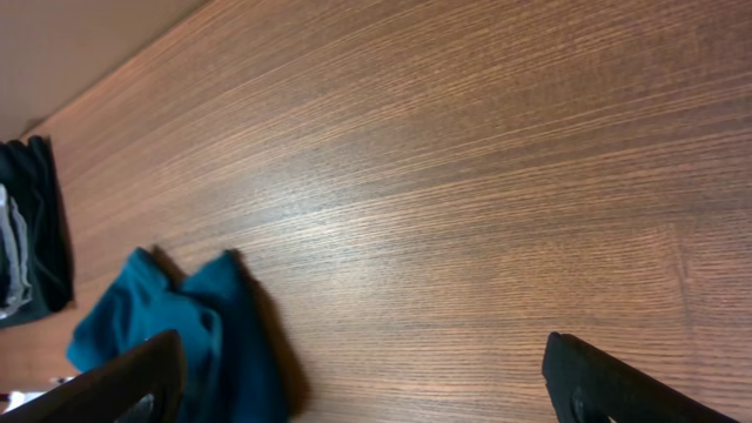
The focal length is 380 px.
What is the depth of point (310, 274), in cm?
32.4
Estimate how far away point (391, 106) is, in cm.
28.4
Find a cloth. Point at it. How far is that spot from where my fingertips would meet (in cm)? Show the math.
Where the fingertips would meet: pixel (371, 350), depth ≈ 9.5 cm
Cloth: pixel (27, 166), depth ≈ 51.7 cm
Forward = object depth − fingertip depth = 51.7 − 9.5 = 42.2 cm
Right of the fingertips ≈ -47.2 cm
Down from the fingertips ≈ -9.5 cm
Straight-line distance = √(forward² + right² + down²) = √(42.2² + (-47.2)² + (-9.5)²) = 64.0 cm
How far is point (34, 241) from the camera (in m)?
0.498
